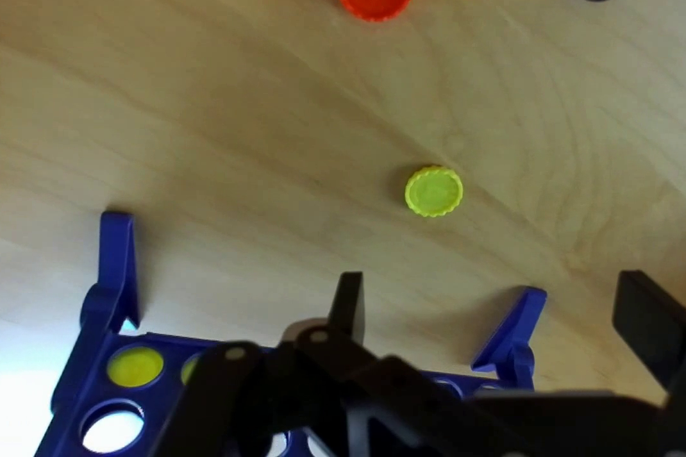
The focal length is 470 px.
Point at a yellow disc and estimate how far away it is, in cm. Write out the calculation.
Pixel: (434, 191)
Opposite edges: (404, 191), (463, 191)
Apparent span = 463 - 404 = 59 px
True span ≈ 3.3 cm
Depth = focal length × true span / apparent span = 470 × 3.3 / 59 = 26.3 cm
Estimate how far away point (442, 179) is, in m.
0.255
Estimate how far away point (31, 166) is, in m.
0.237
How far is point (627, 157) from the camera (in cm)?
25.8
